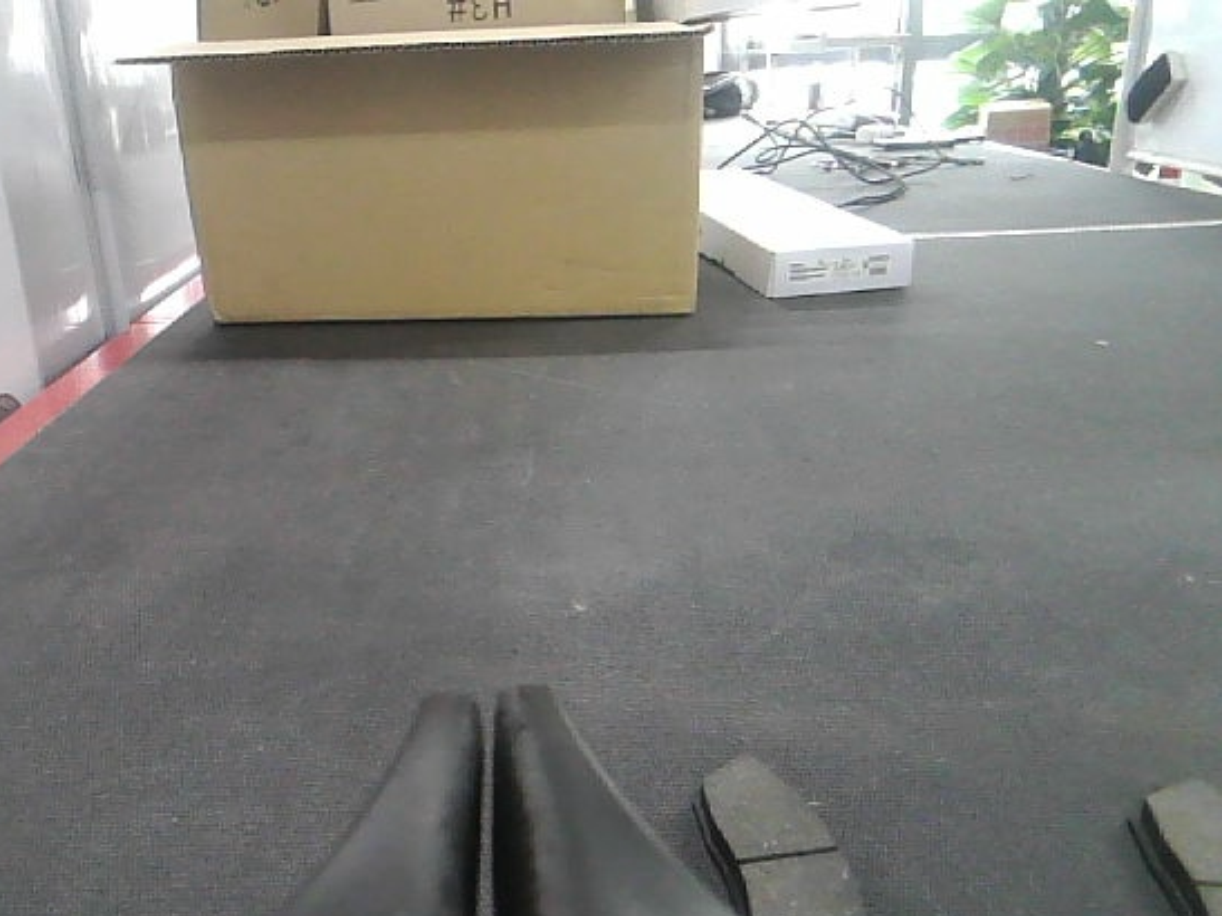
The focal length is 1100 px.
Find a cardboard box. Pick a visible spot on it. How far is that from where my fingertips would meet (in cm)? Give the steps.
Where the fingertips would meet: at (491, 764), depth ≈ 12.0 cm
Cardboard box: at (463, 173), depth ≈ 98.0 cm
Ahead = object depth - fingertip depth = 98.0 - 12.0 = 86.0 cm
Right of the fingertips ≈ -2.3 cm
Down from the fingertips ≈ -31.2 cm
Total distance = √(ahead² + right² + down²) = √(86.0² + (-2.3)² + (-31.2)²) = 91.5 cm
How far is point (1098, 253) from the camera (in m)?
1.178
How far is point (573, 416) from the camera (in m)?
0.774
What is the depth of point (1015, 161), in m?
1.898
